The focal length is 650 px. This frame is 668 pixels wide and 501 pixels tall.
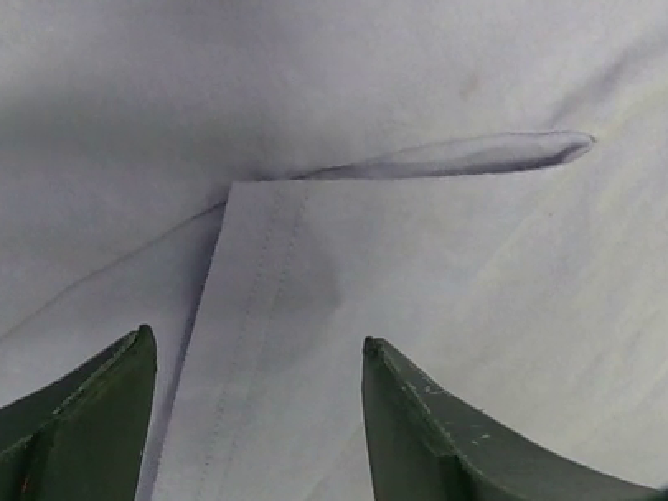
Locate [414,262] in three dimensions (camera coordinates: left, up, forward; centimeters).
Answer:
(-2.4, -0.4, 19.4)

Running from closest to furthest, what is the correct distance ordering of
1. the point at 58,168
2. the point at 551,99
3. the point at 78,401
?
the point at 78,401 → the point at 58,168 → the point at 551,99

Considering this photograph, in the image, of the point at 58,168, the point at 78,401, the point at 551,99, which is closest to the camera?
the point at 78,401

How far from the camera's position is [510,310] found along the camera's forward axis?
0.212 meters

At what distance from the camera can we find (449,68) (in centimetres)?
17.8

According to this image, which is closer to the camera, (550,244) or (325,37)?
(325,37)

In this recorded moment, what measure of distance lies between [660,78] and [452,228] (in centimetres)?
7.7

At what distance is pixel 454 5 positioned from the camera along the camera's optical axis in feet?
0.568

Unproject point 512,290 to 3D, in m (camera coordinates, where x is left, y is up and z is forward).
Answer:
(-0.056, -0.013, 0.210)

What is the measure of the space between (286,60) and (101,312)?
8.2cm

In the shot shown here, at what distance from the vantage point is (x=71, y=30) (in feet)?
0.473

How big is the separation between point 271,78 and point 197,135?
0.078 feet

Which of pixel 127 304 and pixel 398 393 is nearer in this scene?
pixel 398 393

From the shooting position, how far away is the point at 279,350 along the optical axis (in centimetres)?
19.0

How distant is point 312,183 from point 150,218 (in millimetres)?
44

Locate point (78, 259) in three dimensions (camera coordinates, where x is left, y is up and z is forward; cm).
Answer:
(6.6, -0.2, 16.2)

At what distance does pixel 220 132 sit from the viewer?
16.4 cm

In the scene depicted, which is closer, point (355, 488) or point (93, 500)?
point (93, 500)

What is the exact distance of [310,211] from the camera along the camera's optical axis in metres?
0.178

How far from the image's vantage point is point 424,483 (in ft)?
0.278

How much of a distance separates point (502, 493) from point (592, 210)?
0.165 meters

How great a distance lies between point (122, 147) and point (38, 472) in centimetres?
9.7

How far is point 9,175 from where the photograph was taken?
0.492 feet
